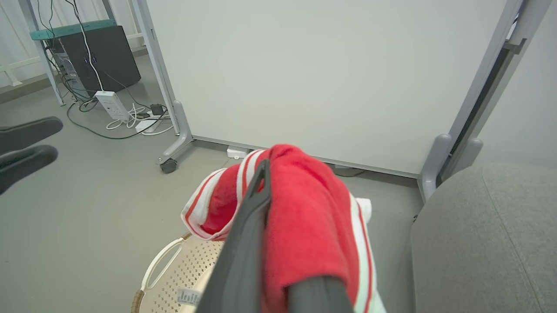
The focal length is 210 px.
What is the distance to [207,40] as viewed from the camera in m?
0.668

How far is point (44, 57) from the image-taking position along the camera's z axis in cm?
137.9

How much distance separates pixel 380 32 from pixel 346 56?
9.5cm

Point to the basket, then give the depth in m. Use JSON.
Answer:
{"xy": [170, 274], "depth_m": 0.435}

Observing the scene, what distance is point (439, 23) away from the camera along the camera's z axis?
1.507 feet

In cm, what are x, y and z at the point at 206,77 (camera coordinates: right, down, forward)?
(-25.0, -27.9, 75.2)

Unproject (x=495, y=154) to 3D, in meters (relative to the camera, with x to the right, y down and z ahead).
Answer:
(0.630, -0.003, 0.575)

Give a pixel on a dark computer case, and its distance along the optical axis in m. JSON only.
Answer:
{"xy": [95, 56], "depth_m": 1.475}

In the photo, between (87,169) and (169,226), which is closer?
(169,226)

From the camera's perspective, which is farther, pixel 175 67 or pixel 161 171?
pixel 161 171

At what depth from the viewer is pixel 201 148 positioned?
0.999 m

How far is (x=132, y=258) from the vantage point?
0.580 metres

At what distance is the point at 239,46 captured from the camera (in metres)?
0.648

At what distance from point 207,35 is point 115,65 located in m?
1.493

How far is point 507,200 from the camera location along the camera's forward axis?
0.911ft

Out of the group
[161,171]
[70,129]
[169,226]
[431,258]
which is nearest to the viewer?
[431,258]

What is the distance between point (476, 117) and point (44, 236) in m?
1.342

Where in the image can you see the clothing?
(304,218)

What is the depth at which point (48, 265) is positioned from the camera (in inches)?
22.24

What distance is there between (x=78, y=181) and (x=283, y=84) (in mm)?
916
